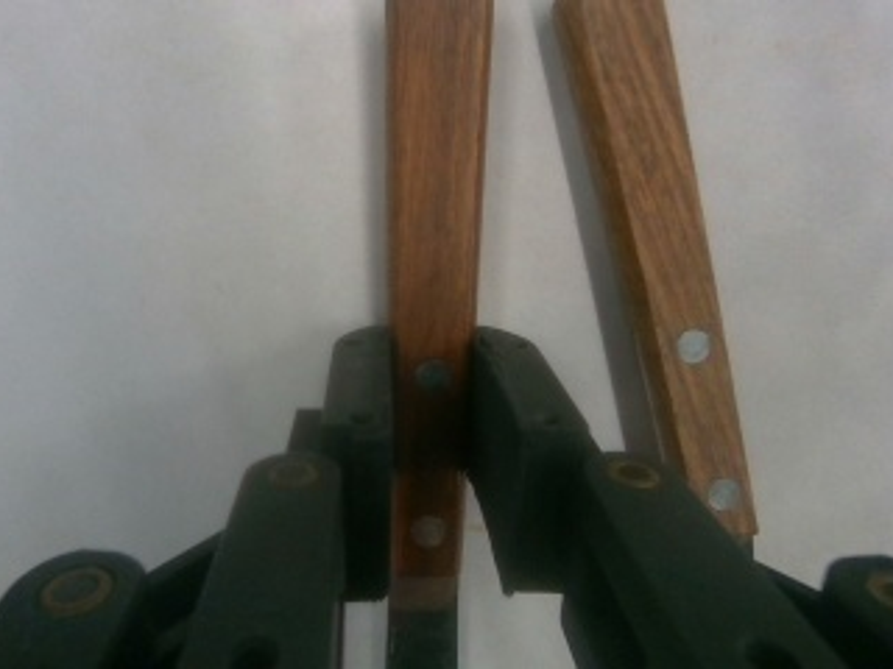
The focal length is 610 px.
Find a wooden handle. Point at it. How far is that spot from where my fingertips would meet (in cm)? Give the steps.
Where the fingertips would meet: at (423, 370), depth ~ 11.2 cm
Wooden handle: at (612, 34), depth ~ 9.5 cm
Ahead = object depth - fingertip depth = 9.5 - 11.2 = -1.7 cm
Right of the fingertips ~ 2.8 cm
Down from the fingertips ~ -5.4 cm
Total distance = sqrt(ahead**2 + right**2 + down**2) = sqrt((-1.7)**2 + 2.8**2 + (-5.4)**2) = 6.3 cm
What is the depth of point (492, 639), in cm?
12.1
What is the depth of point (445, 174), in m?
0.08
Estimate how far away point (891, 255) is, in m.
0.11
